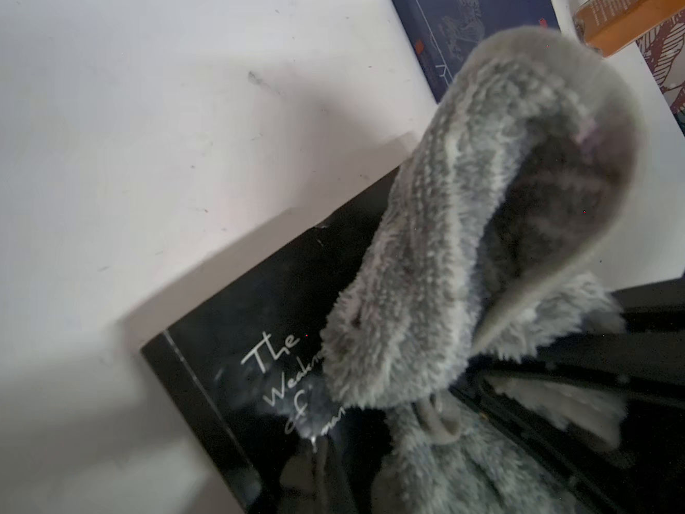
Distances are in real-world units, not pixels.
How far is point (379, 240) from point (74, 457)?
9.3cm

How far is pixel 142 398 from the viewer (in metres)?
0.090

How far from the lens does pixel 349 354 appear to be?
0.098m

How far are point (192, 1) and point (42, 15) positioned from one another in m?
0.050

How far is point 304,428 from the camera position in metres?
0.107

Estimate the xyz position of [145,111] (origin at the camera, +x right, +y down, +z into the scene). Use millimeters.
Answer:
(-64, -44, 107)

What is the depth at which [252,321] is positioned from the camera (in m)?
0.105

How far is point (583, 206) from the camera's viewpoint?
7.9 centimetres

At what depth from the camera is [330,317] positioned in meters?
0.111

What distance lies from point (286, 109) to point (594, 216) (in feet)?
0.353

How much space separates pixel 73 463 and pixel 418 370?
3.43 inches

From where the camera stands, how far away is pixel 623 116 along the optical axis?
0.229 ft

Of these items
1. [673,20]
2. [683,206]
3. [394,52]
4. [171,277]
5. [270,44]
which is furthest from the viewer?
[673,20]

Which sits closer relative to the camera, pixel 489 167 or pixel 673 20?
pixel 489 167

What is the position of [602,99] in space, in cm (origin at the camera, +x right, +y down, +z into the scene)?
(4.9, -2.8, 7.1)

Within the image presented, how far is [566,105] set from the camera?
0.073 metres

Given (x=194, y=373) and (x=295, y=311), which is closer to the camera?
(x=194, y=373)

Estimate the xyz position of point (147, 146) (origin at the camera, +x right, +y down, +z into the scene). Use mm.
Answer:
(-62, -32, 104)

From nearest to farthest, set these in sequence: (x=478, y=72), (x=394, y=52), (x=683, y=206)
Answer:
(x=478, y=72), (x=394, y=52), (x=683, y=206)

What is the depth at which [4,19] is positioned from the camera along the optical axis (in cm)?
9.0

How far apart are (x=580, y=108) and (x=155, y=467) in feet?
0.415

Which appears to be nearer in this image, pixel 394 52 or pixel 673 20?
pixel 394 52

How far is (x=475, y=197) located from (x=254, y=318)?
0.225 feet
